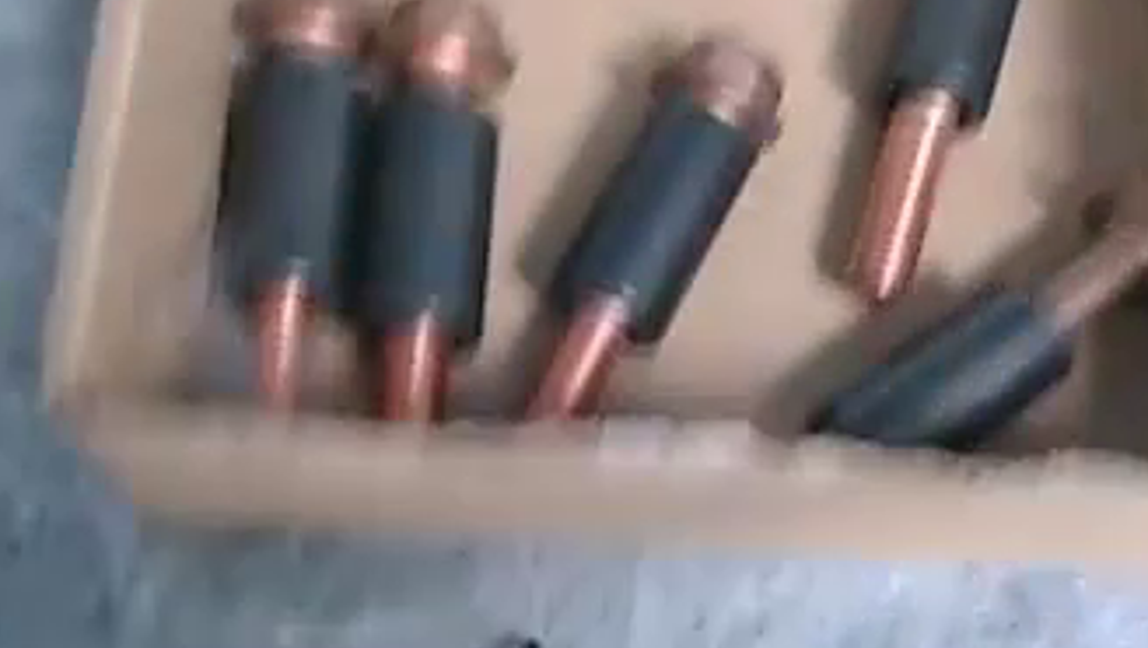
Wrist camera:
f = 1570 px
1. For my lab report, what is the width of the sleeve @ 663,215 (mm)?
That'd be about 17 millimeters.
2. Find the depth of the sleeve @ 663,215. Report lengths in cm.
21.3 centimeters or so.
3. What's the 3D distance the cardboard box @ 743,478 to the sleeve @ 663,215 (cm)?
Straight line: 5.0 centimeters.
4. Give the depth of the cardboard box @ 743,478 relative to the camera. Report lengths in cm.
Approximately 17.8 centimeters.
